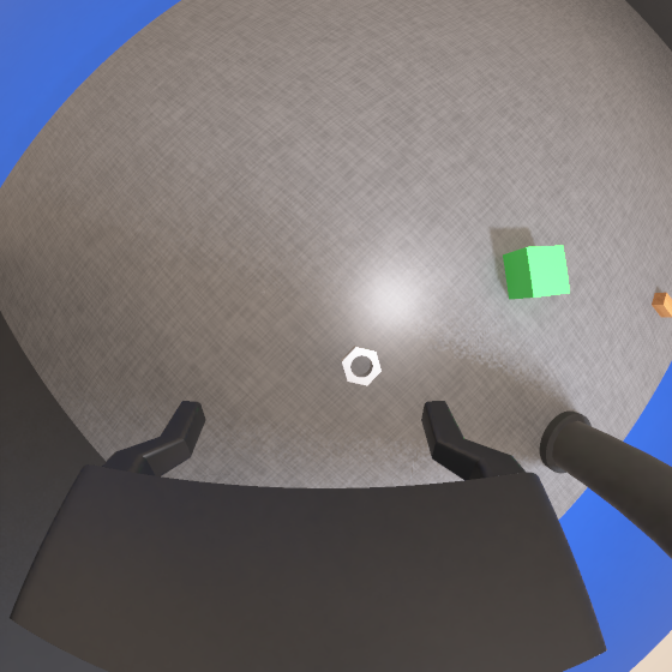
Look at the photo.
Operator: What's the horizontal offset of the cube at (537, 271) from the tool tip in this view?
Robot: Approximately 23.4 centimetres to the right.
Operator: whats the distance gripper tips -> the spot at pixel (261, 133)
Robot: Around 38.4 centimetres to the spot at pixel (261, 133).
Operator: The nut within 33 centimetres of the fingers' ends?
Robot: yes
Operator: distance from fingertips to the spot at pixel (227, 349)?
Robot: About 28.7 centimetres.
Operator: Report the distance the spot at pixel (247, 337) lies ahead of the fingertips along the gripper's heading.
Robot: Around 24.1 centimetres forward.
